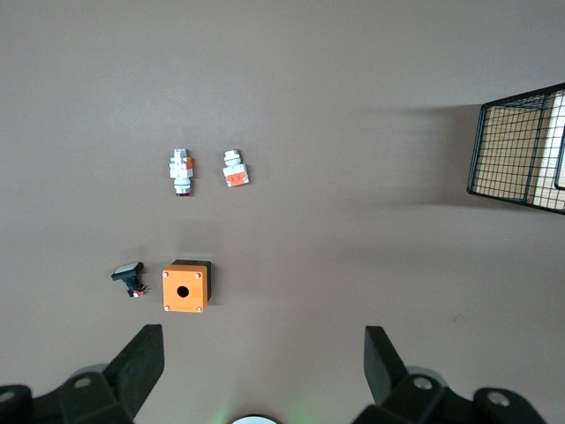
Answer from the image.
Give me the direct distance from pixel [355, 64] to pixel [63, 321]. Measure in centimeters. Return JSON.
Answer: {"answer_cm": 75.7}
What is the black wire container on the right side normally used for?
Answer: Holding or storing things
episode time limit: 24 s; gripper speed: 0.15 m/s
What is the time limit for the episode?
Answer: The episode time limit is 24 seconds.
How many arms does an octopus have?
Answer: Eight arms
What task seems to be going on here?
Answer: It isn't clear, but the gripper may be about to pick up one of the small objects on the grey surface.
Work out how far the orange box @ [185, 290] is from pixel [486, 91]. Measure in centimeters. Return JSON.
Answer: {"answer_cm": 63.8}
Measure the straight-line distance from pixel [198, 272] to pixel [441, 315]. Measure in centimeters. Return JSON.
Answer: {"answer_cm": 47.8}
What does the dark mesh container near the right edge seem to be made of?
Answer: It seems to be made of metal wire.
